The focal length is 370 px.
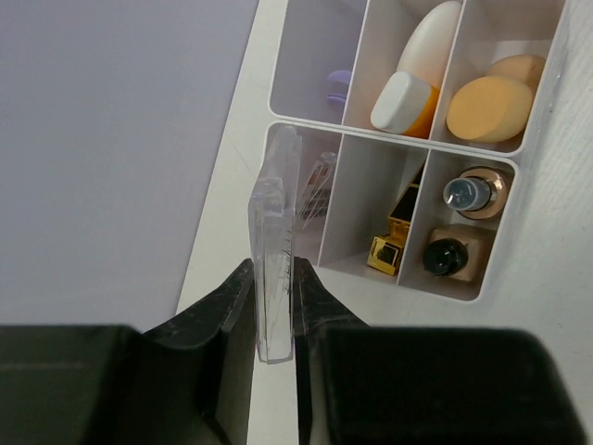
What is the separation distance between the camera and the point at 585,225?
250 mm

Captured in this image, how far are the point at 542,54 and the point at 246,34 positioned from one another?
1.031 feet

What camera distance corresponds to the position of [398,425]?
0.094 ft

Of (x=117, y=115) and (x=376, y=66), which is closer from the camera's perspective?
(x=376, y=66)

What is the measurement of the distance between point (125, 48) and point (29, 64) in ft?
0.28

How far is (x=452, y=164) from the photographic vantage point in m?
0.25

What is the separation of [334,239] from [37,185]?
0.29 m

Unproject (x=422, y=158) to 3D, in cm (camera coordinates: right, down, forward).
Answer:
(11.4, -5.8, 31.3)

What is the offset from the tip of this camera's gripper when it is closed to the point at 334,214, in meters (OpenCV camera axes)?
(0.037, -0.025, 0.104)

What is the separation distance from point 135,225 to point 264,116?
206 millimetres

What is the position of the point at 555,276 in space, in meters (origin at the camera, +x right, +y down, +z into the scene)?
(0.194, 0.037, 0.262)

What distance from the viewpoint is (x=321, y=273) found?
391 mm

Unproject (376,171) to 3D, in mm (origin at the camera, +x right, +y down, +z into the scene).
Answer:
(68, -43, 284)

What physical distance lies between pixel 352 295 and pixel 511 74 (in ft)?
0.76

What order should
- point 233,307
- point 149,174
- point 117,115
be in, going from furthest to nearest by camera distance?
point 149,174, point 117,115, point 233,307

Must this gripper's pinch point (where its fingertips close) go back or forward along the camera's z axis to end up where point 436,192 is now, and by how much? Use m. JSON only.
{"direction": "forward", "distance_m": 0.097}

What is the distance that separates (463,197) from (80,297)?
430 millimetres

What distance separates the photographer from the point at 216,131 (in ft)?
1.54

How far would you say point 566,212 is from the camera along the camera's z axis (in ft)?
0.84

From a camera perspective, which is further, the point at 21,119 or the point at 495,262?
the point at 21,119

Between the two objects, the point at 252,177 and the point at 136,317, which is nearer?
the point at 252,177

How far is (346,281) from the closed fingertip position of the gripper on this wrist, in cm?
23.6

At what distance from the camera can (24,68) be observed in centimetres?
29.7

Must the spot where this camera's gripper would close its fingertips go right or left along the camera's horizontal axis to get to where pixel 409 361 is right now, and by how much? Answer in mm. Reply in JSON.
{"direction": "right", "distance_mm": 16}

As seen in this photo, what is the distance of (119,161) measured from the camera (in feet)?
1.29

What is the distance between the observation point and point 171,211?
47.7cm

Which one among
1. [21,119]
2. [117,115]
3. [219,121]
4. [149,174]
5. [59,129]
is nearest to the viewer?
[21,119]
